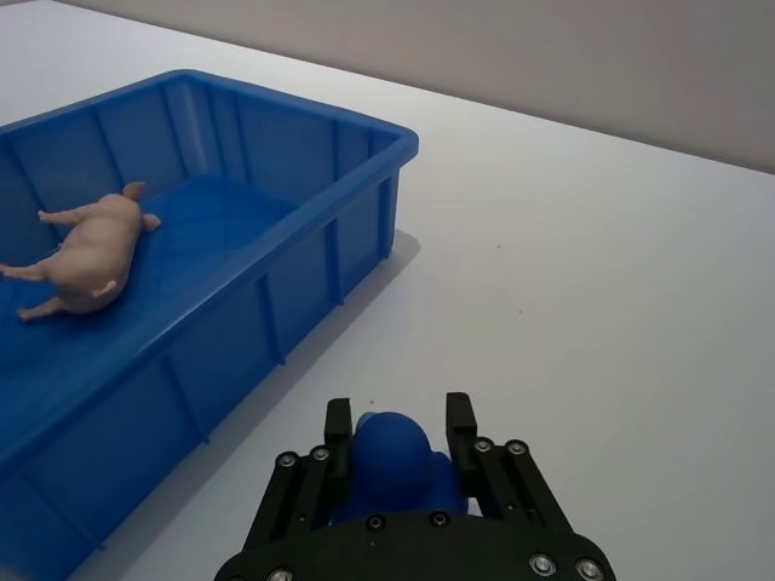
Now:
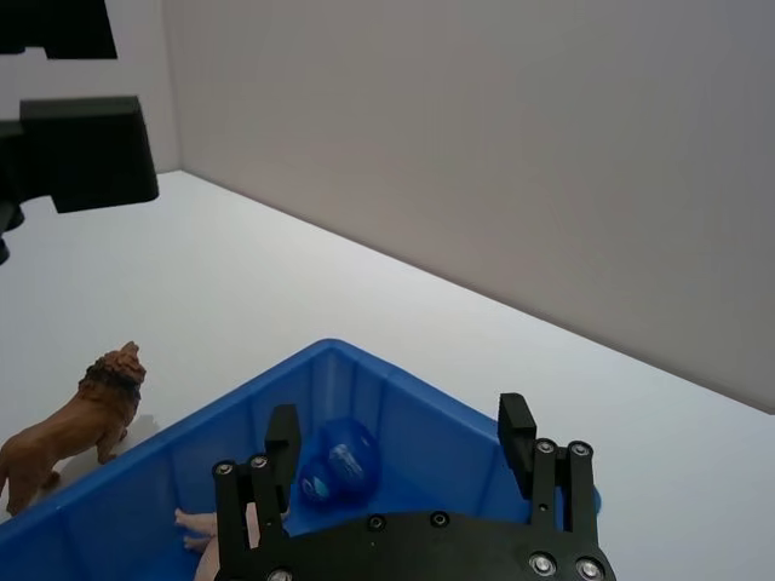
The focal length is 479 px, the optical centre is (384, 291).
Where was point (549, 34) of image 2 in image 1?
out of view
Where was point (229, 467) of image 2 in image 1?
on the gripper
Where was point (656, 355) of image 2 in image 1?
[532, 100]
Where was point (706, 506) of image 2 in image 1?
[553, 194]
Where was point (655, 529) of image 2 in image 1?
[505, 212]
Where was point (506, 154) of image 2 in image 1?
out of view
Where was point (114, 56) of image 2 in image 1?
out of view
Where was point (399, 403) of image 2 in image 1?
[251, 113]
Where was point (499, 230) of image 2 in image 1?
out of view
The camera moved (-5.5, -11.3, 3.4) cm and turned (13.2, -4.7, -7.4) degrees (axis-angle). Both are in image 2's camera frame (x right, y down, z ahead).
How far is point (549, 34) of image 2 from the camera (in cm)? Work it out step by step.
In image 1: out of view, so can't triangulate
Estimated depth ≈ 39.2 cm
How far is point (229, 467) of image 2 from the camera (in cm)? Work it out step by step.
In image 1: it moves with the camera, so can't triangulate
Estimated depth ≈ 14.5 cm
